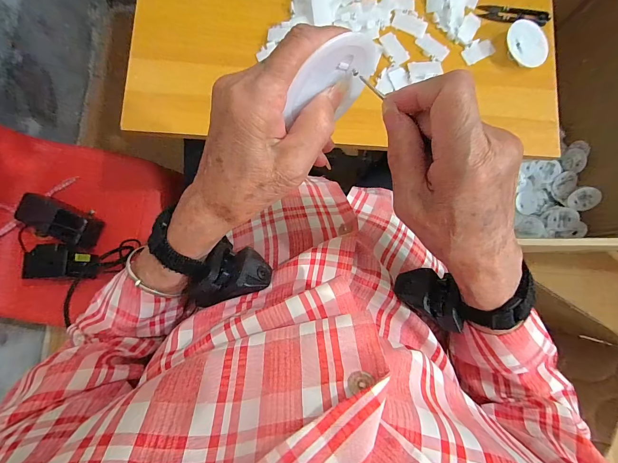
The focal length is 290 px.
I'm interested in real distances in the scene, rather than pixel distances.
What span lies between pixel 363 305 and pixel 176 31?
1.466 ft

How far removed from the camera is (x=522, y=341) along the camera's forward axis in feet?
0.735

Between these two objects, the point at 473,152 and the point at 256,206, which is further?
the point at 256,206

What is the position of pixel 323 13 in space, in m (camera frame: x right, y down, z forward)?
(0.019, -0.293, 0.396)

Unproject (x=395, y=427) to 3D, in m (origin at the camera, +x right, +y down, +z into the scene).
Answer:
(0.043, 0.097, 0.146)

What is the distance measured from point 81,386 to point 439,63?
521mm

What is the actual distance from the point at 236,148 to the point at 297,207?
0.137 metres

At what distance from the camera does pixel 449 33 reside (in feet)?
1.355

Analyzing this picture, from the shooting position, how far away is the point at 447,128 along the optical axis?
146 millimetres

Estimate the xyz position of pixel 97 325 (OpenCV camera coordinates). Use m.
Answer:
(-0.172, 0.076, 0.239)

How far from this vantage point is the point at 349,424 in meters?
0.133

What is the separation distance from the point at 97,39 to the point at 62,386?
1088mm

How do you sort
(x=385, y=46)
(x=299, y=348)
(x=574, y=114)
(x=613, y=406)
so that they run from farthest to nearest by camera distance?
(x=574, y=114) > (x=613, y=406) > (x=385, y=46) > (x=299, y=348)

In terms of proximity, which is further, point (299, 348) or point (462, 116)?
point (299, 348)

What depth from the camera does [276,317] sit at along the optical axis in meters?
0.197

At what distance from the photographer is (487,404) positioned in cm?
25.3

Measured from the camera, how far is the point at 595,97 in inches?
30.34

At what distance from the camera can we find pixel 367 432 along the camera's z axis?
132 mm

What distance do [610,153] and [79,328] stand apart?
43.55 inches

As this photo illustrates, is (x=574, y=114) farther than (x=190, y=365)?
Yes

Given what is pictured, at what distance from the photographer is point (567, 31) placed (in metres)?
0.829

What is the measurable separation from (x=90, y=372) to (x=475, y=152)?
268 mm

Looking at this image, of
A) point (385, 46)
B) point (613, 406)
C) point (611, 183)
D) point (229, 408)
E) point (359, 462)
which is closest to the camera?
point (359, 462)
